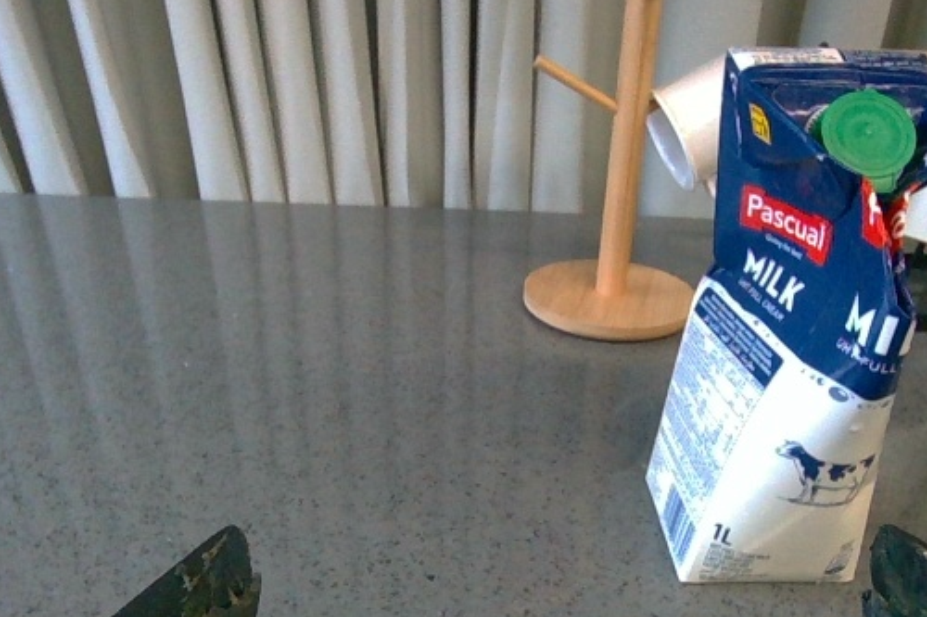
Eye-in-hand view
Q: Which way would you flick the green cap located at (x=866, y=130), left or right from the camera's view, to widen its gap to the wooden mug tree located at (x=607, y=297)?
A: Right.
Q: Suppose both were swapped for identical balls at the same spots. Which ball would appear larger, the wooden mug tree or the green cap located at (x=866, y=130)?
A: The green cap.
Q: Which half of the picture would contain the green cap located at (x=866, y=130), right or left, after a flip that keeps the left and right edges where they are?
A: Right.
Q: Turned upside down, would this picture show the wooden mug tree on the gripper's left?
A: Yes.
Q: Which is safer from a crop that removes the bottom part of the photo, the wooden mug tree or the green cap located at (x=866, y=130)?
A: The green cap.
